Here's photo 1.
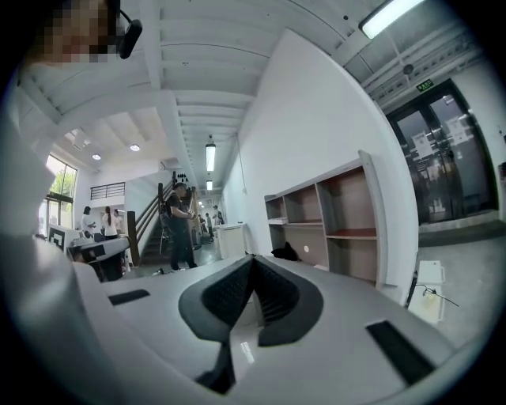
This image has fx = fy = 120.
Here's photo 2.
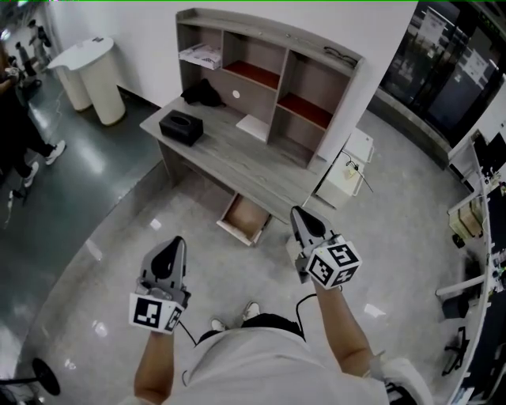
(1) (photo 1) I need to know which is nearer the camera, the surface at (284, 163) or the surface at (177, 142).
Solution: the surface at (284, 163)
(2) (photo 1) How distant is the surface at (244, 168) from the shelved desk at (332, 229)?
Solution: approx. 1.88 m
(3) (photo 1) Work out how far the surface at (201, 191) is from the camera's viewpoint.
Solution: approx. 4.66 m
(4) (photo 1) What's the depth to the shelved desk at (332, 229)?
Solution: approx. 0.56 m
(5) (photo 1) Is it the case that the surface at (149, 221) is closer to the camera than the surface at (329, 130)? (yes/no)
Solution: no
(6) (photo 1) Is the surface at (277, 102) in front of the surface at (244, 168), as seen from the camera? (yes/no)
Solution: yes
